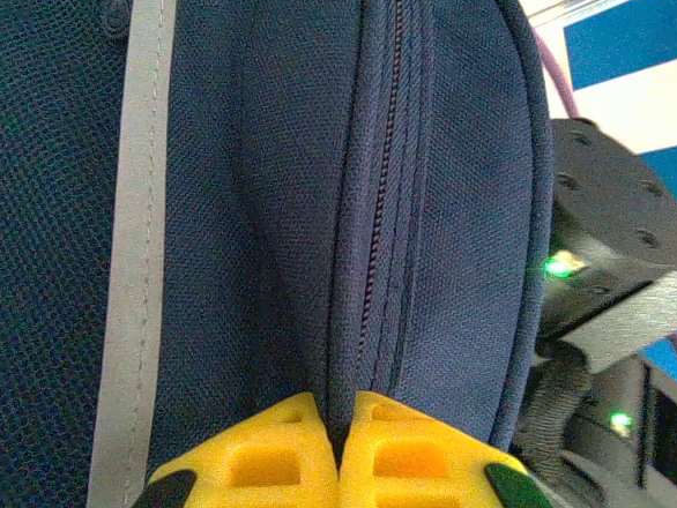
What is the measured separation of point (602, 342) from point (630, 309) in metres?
0.02

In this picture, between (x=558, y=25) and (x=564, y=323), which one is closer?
(x=564, y=323)

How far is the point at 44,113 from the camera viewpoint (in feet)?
0.37

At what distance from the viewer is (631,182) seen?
141 millimetres

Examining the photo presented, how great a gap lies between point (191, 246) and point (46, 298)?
0.04 m

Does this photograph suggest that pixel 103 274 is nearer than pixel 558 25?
Yes

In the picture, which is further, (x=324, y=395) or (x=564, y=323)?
(x=564, y=323)

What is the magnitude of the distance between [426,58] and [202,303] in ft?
0.23

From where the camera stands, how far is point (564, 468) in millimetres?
168

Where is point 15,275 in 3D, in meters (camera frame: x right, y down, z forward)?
(-0.077, 0.005, 0.106)

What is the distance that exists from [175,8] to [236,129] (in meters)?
0.03

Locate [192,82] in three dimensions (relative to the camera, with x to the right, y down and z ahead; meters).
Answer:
(-0.034, -0.040, 0.104)

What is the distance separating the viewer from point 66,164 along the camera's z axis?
11.1 cm

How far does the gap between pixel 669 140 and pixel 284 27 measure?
2.274 feet

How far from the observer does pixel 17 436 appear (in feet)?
0.32

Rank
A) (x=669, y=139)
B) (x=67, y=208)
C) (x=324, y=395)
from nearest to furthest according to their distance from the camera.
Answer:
(x=324, y=395) → (x=67, y=208) → (x=669, y=139)

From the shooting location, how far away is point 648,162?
622mm

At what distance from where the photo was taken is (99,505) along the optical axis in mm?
91

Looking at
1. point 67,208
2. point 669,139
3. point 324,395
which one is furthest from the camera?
point 669,139

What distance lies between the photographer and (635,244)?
12.3cm

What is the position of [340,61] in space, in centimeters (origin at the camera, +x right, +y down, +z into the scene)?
(0.0, -3.4, 8.0)

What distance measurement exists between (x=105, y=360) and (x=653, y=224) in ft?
0.49

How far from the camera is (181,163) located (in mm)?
102
